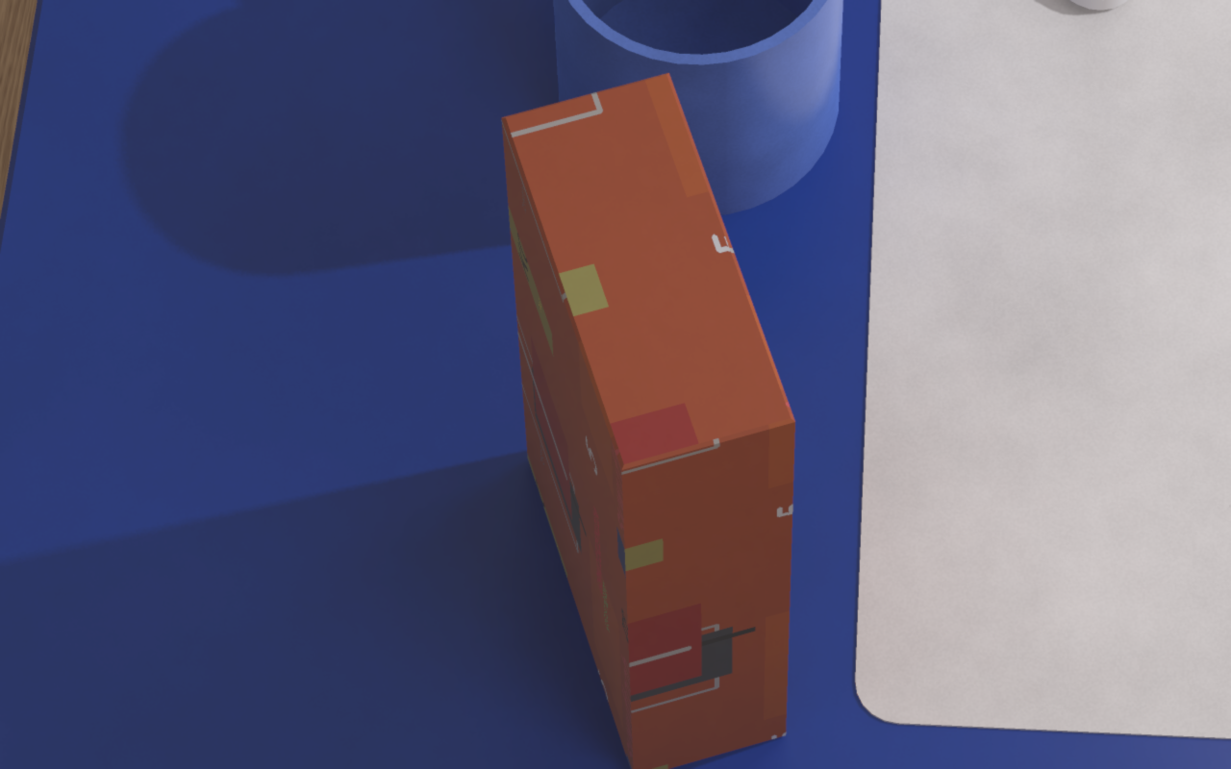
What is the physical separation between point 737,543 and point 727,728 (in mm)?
102

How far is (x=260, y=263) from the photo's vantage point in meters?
1.267

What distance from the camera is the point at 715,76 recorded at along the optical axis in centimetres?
120.9

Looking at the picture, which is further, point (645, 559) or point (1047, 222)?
point (1047, 222)

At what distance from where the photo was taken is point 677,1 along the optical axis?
4.258 feet

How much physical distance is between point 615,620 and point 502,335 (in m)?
0.138

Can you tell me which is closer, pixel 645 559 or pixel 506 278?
pixel 645 559

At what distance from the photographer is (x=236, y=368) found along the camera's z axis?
1252 millimetres

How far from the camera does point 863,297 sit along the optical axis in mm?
1259

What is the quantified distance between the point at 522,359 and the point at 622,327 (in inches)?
4.91

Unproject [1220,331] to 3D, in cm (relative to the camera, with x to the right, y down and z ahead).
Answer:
(15.7, -1.4, 125.1)

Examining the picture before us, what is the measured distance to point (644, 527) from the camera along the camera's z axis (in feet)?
3.523

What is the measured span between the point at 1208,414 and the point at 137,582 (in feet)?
0.912

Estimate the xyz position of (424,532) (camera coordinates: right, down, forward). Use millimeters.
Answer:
(-49, 38, 1229)

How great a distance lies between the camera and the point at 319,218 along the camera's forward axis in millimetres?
1273

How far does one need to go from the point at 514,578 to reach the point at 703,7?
0.575ft

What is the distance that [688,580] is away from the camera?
1.104m

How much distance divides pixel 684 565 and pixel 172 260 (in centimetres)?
22.8

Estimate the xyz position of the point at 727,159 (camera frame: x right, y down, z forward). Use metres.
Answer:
(0.029, -0.058, 1.246)

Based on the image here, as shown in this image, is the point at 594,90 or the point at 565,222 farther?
the point at 594,90

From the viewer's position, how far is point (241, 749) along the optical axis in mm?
1202
